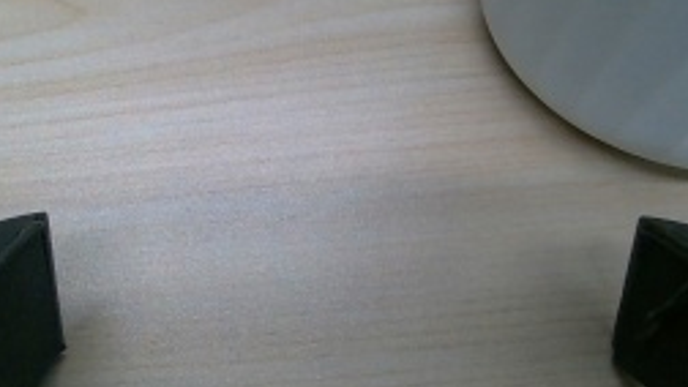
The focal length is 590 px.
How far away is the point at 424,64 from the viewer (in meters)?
0.13

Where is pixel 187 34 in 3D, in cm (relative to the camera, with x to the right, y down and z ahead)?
(-3.4, -3.5, 12.7)

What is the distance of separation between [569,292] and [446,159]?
3.2 cm

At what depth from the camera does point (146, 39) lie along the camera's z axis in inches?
4.93

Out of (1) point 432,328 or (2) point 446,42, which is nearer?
(1) point 432,328

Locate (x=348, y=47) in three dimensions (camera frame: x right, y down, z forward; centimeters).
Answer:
(0.1, -3.1, 12.8)

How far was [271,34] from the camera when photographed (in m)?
0.13

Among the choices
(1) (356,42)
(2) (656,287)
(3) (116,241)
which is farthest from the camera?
(1) (356,42)

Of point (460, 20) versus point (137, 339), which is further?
point (460, 20)

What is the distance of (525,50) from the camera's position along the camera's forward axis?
0.373 feet

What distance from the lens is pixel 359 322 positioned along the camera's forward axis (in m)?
0.10

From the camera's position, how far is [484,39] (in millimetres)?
131

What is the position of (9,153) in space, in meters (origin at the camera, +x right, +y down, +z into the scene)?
(-0.065, -0.008, 0.109)

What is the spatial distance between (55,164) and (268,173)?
41 mm

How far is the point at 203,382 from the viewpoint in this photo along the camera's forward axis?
3.62 inches

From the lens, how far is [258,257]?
10.3 cm

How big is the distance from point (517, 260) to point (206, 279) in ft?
0.18

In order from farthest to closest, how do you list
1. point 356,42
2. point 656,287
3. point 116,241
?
point 356,42, point 116,241, point 656,287

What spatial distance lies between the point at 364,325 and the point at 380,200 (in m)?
0.02

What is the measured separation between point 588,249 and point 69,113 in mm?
102

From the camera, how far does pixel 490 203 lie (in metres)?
0.11

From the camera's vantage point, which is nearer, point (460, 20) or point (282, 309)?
point (282, 309)

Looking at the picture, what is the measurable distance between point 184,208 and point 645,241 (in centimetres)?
7.3
